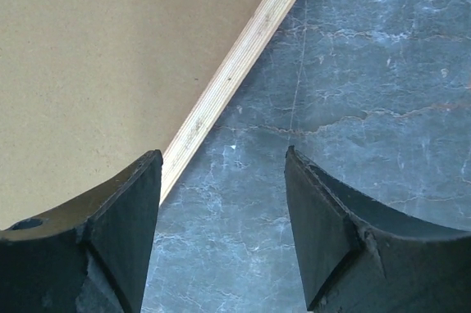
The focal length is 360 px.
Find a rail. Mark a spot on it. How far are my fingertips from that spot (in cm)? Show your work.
Where the fingertips would meet: pixel (222, 157), depth ~ 15.0 cm
Rail: pixel (249, 43), depth ~ 20.8 cm
Forward = object depth - fingertip depth = 20.8 - 15.0 = 5.8 cm
Right of the fingertips ~ 1.5 cm
Down from the fingertips ~ -6.1 cm
Distance = sqrt(forward**2 + right**2 + down**2) = sqrt(5.8**2 + 1.5**2 + (-6.1)**2) = 8.5 cm
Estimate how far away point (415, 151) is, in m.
0.216
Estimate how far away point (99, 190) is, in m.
0.098
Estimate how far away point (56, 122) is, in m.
0.231
